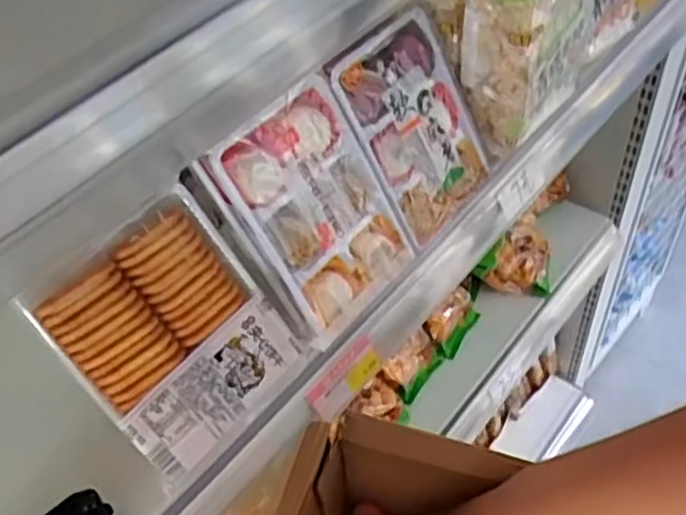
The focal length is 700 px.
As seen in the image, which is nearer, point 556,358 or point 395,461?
point 395,461

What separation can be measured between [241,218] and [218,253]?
36 mm

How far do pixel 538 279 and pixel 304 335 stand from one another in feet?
1.926

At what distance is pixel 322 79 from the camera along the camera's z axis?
507 mm

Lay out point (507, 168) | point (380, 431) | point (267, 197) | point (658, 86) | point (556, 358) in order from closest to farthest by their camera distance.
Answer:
1. point (380, 431)
2. point (267, 197)
3. point (507, 168)
4. point (658, 86)
5. point (556, 358)

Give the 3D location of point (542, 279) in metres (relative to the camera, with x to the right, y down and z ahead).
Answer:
(0.293, 0.033, 1.029)

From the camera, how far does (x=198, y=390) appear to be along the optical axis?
0.477m

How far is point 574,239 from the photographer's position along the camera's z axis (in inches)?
44.78

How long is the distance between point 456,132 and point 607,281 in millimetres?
785

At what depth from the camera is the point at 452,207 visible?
59.8 centimetres

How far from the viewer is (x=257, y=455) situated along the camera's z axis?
50.7 centimetres

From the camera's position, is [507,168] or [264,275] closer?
[264,275]

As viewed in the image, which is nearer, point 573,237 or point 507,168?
point 507,168

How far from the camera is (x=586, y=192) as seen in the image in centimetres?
110.0

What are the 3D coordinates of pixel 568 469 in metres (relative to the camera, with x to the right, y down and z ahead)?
(0.117, 0.110, 0.365)

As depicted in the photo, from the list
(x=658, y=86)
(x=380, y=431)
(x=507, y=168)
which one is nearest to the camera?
(x=380, y=431)

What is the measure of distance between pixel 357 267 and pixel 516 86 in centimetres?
21.0

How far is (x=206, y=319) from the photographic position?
0.486 m

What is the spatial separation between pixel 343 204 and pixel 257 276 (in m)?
0.085

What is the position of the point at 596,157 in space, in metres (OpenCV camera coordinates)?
(0.378, -0.149, 1.048)

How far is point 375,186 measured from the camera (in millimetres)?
552

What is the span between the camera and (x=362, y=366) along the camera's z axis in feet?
1.836

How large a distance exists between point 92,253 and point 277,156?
139 mm
